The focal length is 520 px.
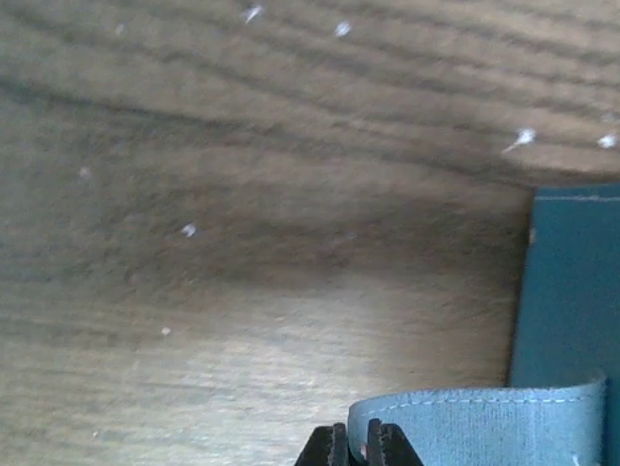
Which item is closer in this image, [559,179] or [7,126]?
[7,126]

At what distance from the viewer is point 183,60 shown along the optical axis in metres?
0.147

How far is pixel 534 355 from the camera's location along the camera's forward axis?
0.148 m

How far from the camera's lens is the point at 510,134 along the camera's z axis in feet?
0.547

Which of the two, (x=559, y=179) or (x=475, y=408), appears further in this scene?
(x=559, y=179)

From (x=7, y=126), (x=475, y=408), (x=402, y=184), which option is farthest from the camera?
(x=402, y=184)

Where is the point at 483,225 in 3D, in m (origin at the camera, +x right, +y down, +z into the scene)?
(0.057, -0.002, 0.167)

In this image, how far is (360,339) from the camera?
0.531ft

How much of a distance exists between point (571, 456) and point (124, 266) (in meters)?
0.121

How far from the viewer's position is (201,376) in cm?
15.4

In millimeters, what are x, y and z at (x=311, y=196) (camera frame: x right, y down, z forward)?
(1, -11, 156)

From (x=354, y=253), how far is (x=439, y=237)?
1.13 inches

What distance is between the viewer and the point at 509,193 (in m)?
0.168

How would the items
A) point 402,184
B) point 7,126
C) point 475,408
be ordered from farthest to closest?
point 402,184
point 7,126
point 475,408

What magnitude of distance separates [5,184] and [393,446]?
0.394 ft

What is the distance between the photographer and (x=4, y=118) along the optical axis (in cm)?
14.0

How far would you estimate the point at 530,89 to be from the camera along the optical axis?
167 mm

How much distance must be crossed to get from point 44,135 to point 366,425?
0.112 m

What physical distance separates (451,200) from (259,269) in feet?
0.212

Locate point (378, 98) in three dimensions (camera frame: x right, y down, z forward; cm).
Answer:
(2.1, -4.0, 15.8)

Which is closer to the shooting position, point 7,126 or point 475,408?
point 475,408

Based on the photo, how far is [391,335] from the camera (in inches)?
6.45

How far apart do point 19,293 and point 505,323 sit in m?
0.148
